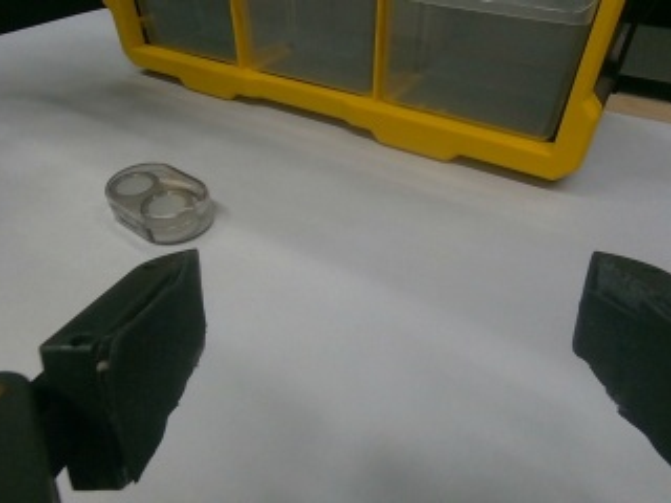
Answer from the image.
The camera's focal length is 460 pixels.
The picture puts the surface at (256, 277) at a depth of 22.3 cm.
For the surface at (112, 149) versus the surface at (397, 363), closer to the camera is the surface at (397, 363).
The distance of the surface at (397, 363) from the surface at (546, 208) is about 13.9 cm.
